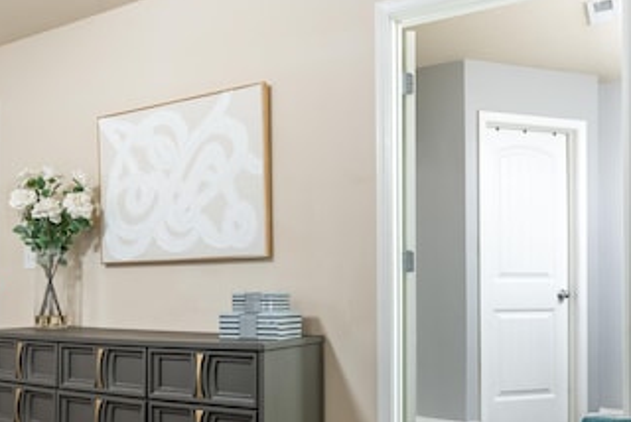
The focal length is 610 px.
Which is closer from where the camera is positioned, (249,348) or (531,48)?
(249,348)

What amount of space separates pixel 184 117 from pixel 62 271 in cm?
116

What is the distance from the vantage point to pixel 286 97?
107 inches

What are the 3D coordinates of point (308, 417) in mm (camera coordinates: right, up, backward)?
(-30, -837, -2375)

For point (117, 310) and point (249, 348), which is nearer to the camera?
point (249, 348)

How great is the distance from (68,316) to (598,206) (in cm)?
356

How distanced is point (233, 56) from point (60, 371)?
162cm

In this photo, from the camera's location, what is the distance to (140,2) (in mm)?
3184

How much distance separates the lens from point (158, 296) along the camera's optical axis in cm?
295

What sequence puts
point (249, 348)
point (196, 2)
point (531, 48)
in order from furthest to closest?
point (531, 48) → point (196, 2) → point (249, 348)

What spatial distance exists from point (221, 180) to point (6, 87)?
1754 mm

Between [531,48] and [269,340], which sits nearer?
[269,340]

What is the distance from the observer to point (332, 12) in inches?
105

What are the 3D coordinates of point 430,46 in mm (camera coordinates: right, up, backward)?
(706, 998, -3920)

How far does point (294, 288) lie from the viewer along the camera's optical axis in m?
2.61

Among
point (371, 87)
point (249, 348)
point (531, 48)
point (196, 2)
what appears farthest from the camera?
point (531, 48)

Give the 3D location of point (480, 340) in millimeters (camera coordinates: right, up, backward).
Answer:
(1074, -856, -3941)

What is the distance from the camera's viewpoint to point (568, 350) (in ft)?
13.7

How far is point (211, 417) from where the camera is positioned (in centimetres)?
218

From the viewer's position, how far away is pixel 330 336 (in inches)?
98.7

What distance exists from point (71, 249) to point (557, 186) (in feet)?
10.5

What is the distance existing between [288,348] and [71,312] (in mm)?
1576

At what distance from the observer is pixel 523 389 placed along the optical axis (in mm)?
4042
